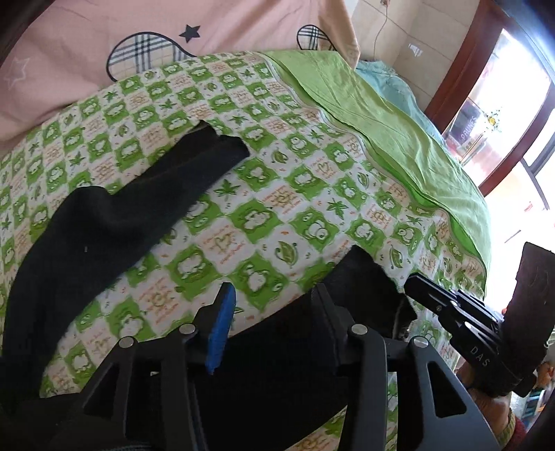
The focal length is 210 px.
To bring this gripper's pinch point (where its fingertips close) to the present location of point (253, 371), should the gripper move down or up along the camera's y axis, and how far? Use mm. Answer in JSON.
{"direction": "down", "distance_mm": 68}

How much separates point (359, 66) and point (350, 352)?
1.286 m

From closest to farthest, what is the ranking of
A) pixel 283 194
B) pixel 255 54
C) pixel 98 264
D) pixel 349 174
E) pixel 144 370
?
pixel 144 370 < pixel 98 264 < pixel 283 194 < pixel 349 174 < pixel 255 54

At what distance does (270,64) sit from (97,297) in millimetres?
472

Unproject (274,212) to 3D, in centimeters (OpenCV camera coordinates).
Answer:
(0.2, -2.2, 21.7)

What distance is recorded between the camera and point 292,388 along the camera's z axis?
133mm

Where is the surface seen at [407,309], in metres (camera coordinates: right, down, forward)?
(0.123, 0.070, 0.160)

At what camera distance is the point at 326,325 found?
82 millimetres

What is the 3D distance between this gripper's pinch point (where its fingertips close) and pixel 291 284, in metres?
0.057

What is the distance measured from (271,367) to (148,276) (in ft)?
0.437

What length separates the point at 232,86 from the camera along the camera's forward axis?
296mm

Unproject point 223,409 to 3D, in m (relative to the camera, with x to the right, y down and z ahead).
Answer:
(-0.037, 0.132, 0.118)

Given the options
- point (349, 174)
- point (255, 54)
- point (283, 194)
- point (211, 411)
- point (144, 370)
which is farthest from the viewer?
point (255, 54)

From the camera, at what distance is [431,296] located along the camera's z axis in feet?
0.519

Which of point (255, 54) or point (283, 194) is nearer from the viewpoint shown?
point (283, 194)

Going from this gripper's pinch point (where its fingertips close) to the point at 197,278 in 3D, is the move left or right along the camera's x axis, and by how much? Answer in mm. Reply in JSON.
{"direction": "left", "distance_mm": 66}

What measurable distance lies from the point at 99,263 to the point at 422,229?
0.359 meters

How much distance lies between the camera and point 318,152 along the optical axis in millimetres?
271

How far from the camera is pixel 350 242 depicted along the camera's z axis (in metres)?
0.212

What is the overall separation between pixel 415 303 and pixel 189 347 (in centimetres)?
22.2

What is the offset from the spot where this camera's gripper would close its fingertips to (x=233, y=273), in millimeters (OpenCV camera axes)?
(-34, 0, 52)

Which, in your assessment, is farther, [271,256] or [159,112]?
[159,112]

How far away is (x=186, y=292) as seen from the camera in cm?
17.0

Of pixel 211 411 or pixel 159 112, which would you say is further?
pixel 159 112

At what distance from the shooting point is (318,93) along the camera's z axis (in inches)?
14.15

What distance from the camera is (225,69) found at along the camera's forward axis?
0.302 metres

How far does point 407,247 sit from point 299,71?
40.9 centimetres
